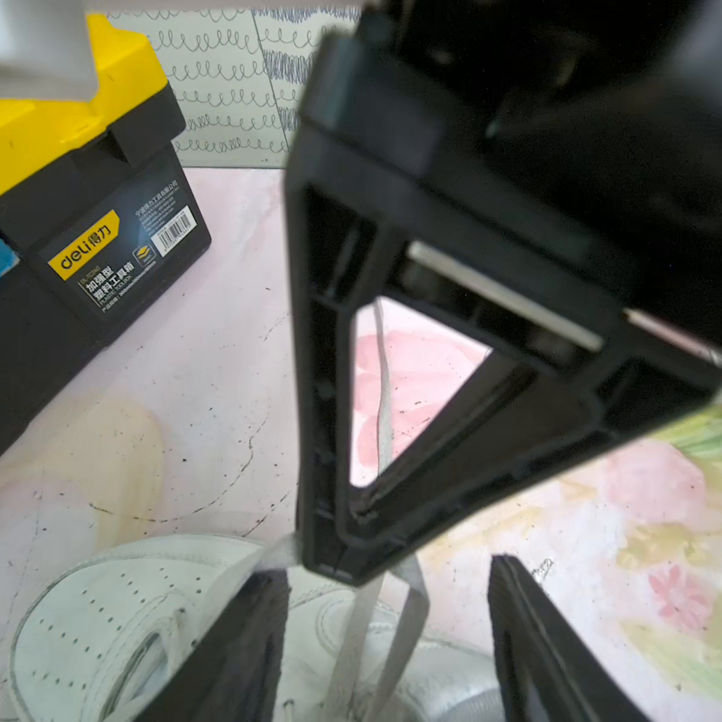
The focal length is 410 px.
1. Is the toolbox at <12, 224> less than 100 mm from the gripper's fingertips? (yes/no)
No
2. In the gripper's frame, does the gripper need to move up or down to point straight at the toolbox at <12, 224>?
Up
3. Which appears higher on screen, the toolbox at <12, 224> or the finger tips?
The toolbox at <12, 224>
